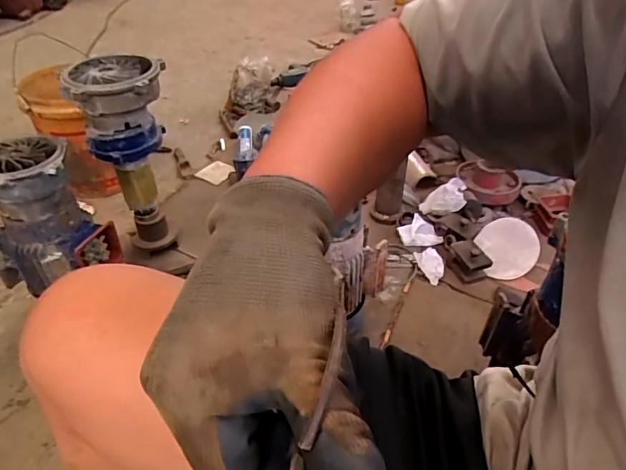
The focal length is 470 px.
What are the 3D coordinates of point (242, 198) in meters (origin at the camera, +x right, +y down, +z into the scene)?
(-0.035, -0.018, 0.235)

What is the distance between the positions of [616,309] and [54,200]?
1.00 m

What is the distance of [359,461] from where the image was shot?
168mm

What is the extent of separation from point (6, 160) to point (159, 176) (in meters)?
0.82

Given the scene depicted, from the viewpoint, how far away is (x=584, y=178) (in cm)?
30.4

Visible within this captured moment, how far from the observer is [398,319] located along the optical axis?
1.13 metres

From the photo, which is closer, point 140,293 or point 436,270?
point 140,293

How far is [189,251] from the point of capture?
4.332 ft

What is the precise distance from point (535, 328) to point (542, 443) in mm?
517

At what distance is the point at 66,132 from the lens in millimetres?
1449

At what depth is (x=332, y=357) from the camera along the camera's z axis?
19.0 centimetres

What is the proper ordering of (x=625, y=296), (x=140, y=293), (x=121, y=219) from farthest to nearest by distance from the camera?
(x=121, y=219) → (x=140, y=293) → (x=625, y=296)

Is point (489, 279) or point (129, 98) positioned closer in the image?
point (129, 98)

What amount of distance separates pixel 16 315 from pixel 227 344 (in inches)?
46.61

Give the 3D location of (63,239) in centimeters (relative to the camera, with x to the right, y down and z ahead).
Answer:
(-52.1, 1.0, 98.8)

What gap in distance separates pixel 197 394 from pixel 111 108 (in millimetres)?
979

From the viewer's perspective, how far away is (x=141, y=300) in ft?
1.21

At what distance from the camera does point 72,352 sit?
34.1 cm

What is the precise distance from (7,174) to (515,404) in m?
0.90

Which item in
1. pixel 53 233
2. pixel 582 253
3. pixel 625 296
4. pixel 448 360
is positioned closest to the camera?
pixel 625 296

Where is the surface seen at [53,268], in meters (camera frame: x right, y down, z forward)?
(-0.558, 0.072, 1.018)

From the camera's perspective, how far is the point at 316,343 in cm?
20.0

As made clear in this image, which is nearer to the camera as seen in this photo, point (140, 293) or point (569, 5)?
point (569, 5)
